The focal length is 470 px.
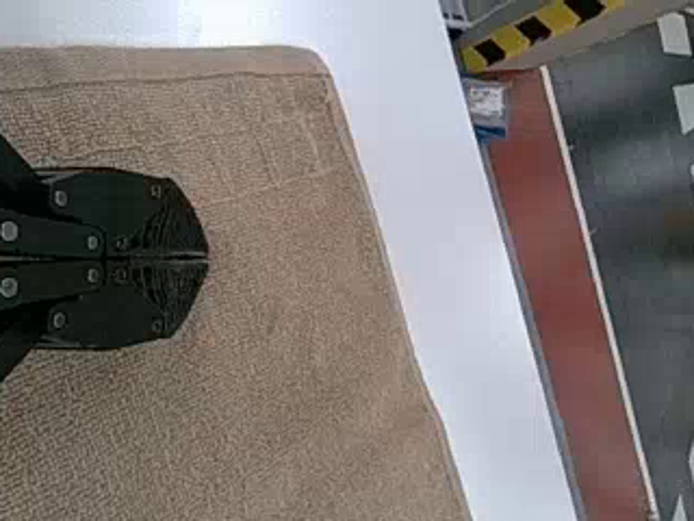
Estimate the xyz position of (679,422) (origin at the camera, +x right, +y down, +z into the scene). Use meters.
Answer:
(2.649, 1.286, 3.626)

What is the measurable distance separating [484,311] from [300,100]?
0.700 ft

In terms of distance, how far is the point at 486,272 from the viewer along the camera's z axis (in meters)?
0.379

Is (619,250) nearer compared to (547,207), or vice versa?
(547,207)

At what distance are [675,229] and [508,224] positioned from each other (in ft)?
11.159

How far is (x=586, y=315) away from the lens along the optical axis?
101.51 inches

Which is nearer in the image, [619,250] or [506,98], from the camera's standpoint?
[506,98]

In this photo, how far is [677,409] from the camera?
3646 millimetres

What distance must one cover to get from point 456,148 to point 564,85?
291.3 cm

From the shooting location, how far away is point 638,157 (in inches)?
149.47

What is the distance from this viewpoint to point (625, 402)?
9.292 feet

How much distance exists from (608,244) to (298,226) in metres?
3.226

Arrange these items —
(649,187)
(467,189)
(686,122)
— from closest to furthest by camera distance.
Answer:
(467,189) < (649,187) < (686,122)

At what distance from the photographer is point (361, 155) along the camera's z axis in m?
0.301

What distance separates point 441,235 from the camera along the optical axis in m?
0.344

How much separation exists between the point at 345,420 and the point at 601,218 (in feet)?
10.434

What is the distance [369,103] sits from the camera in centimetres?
31.5

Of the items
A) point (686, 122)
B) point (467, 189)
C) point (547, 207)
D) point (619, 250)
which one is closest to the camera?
point (467, 189)

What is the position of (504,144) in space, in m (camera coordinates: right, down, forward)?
(0.733, -0.541, 2.157)

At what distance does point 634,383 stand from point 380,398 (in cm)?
338.7

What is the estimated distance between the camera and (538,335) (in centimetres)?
214.8

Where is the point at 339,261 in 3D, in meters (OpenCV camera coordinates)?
(-0.004, 0.001, 0.276)
